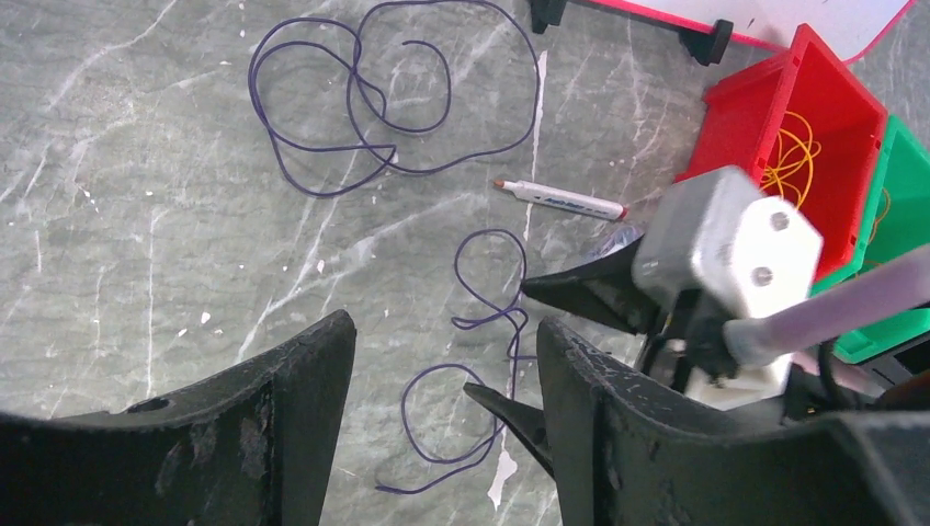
What direction, left or right, puts the gripper in line with the red bin at (737, 126)?
A. right
B. left
=> A
Is it a move to the right to line the TCP up with the marker at (563, 199)?
A. Yes
B. No
=> A
Is the marker at (563, 199) beyond where the jaws end up after a 300 mm advance along their pointing direction?
A. Yes
B. No
=> B
How far forward, along the gripper's axis, is the red bin at (737, 126) from the tips of the jaws?
A. 445 mm
B. 122 mm
C. 848 mm
D. 233 mm
=> D
